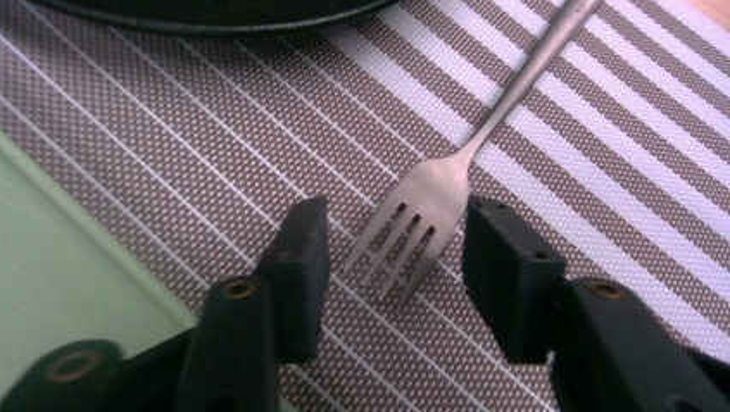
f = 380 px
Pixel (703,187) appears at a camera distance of 14.6 centimeters.
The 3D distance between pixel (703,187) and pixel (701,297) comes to 4.4 centimeters.
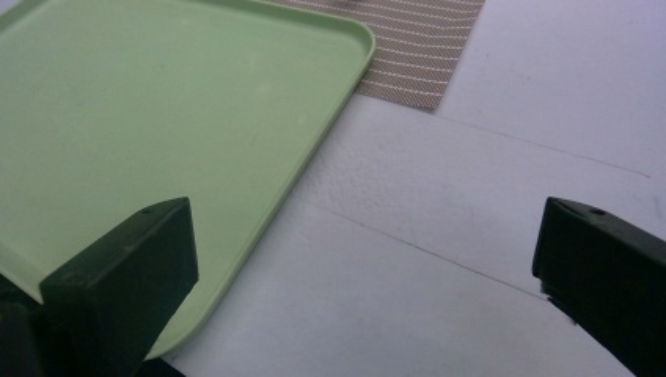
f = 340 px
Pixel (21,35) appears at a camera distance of 33.8 centimeters.
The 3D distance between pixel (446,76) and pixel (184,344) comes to 23.3 centimeters.
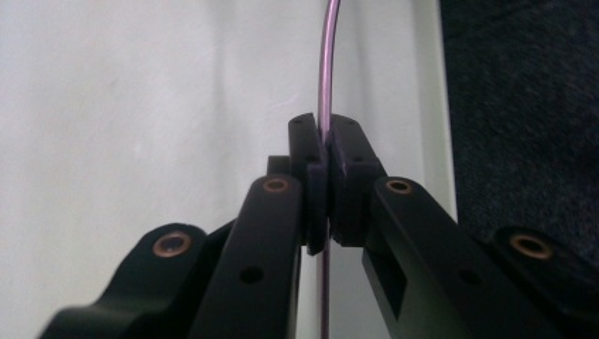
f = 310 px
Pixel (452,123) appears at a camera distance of 19.2 centimeters.
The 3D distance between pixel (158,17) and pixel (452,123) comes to 18.5 centimeters.
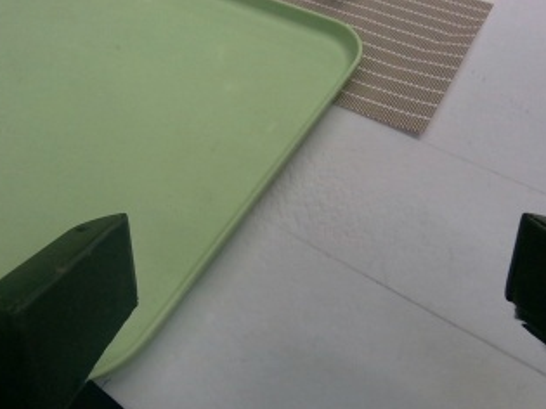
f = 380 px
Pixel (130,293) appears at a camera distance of 8.8 centimeters.
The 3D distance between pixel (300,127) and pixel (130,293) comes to 16.7 centimeters.
